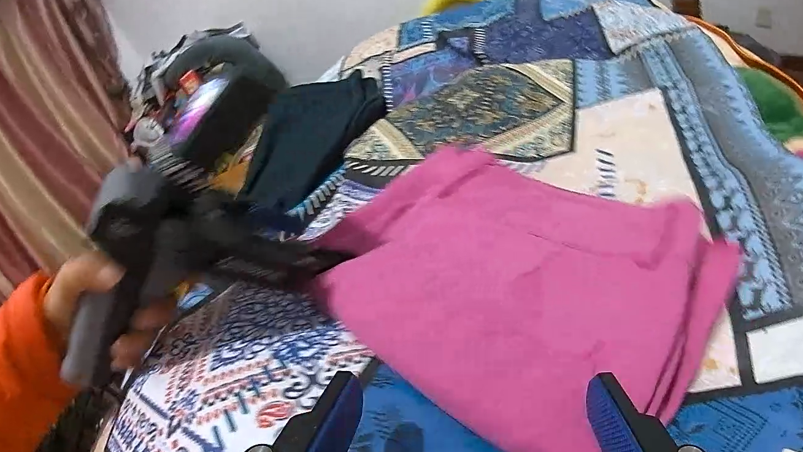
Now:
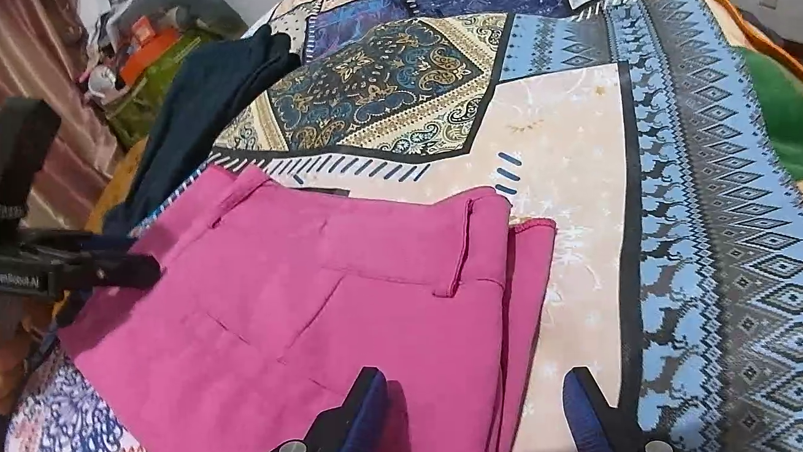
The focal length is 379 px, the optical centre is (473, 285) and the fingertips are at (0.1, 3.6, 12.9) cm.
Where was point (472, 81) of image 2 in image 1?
[559, 109]
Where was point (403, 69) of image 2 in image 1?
[506, 101]
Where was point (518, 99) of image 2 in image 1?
[597, 118]
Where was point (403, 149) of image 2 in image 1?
[521, 154]
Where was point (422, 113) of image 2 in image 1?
[527, 130]
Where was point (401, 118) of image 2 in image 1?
[513, 133]
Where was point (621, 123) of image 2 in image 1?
[670, 125]
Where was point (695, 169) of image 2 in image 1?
[722, 147]
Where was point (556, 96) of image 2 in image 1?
[623, 113]
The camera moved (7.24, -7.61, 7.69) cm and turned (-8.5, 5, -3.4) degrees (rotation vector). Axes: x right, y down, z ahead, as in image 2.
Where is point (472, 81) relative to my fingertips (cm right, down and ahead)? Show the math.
Match in image 1: (559, 109)
Lens distortion: too large to triangulate
Depth by eye ≈ 25.7 cm
Right of the camera ≈ 0.0 cm
Down from the camera ≈ -15.3 cm
Offset = (right, down, depth) − fingertips = (0.0, -15.3, 25.7) − (0.1, 3.6, 12.9) = (-0.1, -18.9, 12.8) cm
Between the fingers? no
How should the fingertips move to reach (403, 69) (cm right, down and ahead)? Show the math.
Match in image 1: (506, 101)
Lens distortion: too large to triangulate
Depth by eye ≈ 26.1 cm
Right of the camera ≈ -5.5 cm
Down from the camera ≈ -17.0 cm
Offset = (right, down, depth) − fingertips = (-5.5, -17.0, 26.1) − (0.1, 3.6, 12.9) = (-5.6, -20.6, 13.2) cm
Between the fingers? no
